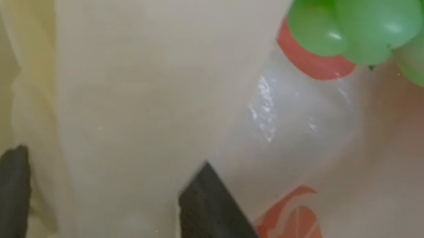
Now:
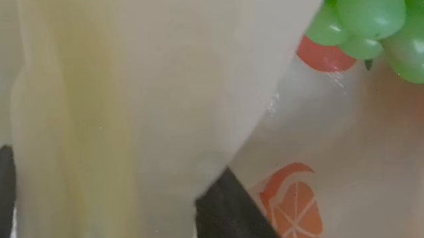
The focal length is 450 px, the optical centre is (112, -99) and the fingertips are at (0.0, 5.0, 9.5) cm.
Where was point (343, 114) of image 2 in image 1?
[347, 126]
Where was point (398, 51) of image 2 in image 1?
[410, 54]
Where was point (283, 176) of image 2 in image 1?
[284, 203]
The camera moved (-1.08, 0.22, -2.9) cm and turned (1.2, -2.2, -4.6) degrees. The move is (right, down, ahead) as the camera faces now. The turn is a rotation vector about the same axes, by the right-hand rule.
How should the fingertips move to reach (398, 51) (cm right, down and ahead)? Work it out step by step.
Match in image 1: (410, 54)
Lens distortion: small
Without the rotation = (410, 54) rotated by (-1.2, 2.2, 4.6) degrees = (424, 94)
Disparity in y = 94 - 51 = 43 px
Pixels from centre = 94 - (-99) = 193 px
Depth = (focal length * move down - pixels from centre * move ahead) / disparity = (450 * 0.22 - 193 * (-2.9)) / 43 = (99 - (-559.7)) / 43 = 658.7 / 43 = 15.3 cm
Right of the camera ≈ 9.8 cm
Down from the camera ≈ 4.8 cm
Offset = (right, down, depth) - fingertips = (9.8, 4.8, 15.3) - (0.0, 5.0, 9.5) = (9.8, -0.2, 5.8) cm
Between the fingers? no
